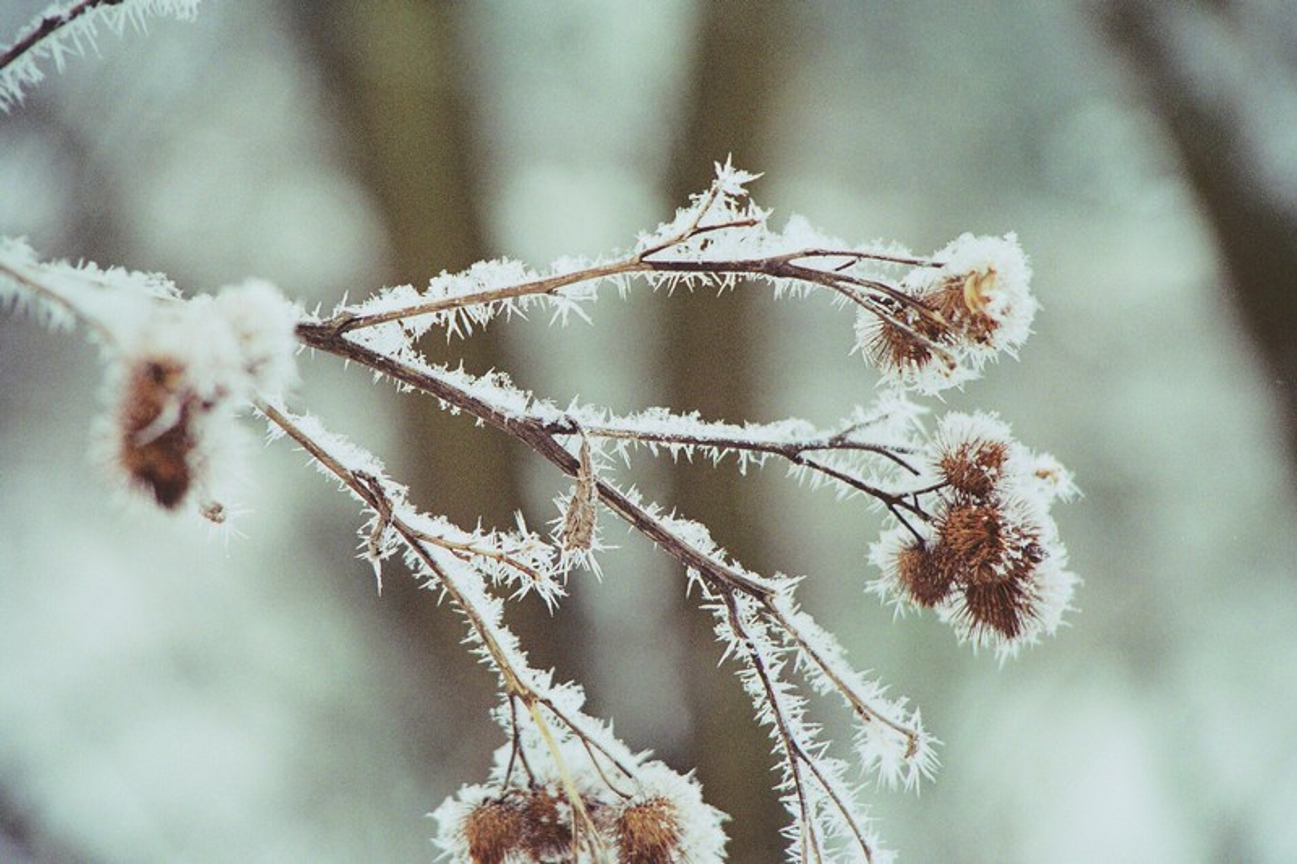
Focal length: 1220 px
How long is the withered flower head near x=158, y=430? Report lengths in m. Just the number.
0.035
The spiky frost cluster near x=579, y=814 — real length? Report lengths in m. Just the number.
0.091
I'm curious how long the thin branch fork near x=605, y=495 is. Report lengths in m. Just the number.
0.233
Where along the depth axis is the thin branch fork near x=605, y=495, counting from the camera? Report lengths in m. Just the number.
0.390
